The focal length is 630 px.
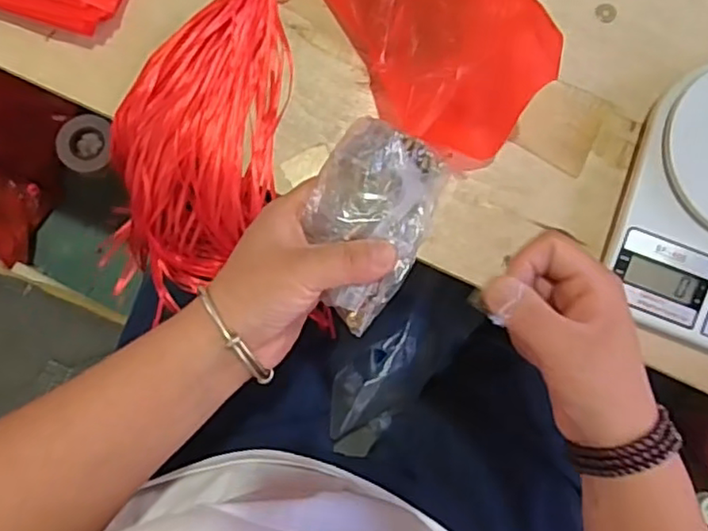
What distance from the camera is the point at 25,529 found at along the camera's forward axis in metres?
0.315

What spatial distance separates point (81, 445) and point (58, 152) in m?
0.616

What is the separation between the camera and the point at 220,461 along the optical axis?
47.0 centimetres

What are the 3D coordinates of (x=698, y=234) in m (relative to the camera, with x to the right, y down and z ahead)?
(0.252, -0.024, 0.452)

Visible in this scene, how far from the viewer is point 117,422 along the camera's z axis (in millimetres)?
332

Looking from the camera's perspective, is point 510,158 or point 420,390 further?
point 420,390

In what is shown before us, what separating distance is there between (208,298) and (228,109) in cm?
18.0

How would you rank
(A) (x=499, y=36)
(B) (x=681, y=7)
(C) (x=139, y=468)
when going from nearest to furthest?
(C) (x=139, y=468) → (A) (x=499, y=36) → (B) (x=681, y=7)

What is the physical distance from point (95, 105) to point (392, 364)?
32.9 centimetres

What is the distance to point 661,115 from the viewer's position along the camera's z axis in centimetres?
45.4

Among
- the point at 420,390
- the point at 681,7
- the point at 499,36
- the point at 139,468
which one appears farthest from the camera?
the point at 420,390

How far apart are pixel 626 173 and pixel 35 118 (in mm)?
702

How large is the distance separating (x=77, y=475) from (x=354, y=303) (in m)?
0.163

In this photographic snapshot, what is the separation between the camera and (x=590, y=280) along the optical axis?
32.3cm

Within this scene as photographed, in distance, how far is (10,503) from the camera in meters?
0.314

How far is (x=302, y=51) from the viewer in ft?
1.559

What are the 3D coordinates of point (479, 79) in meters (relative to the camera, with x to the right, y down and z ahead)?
(0.092, -0.137, 0.452)

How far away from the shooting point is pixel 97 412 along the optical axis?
332mm

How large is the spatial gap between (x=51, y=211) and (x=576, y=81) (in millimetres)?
692

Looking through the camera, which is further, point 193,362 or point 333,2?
point 333,2

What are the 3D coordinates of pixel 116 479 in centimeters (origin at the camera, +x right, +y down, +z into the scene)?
(-12.2, 11.0, 33.9)

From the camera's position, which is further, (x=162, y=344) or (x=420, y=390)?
(x=420, y=390)

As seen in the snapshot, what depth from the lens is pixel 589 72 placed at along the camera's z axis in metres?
0.482
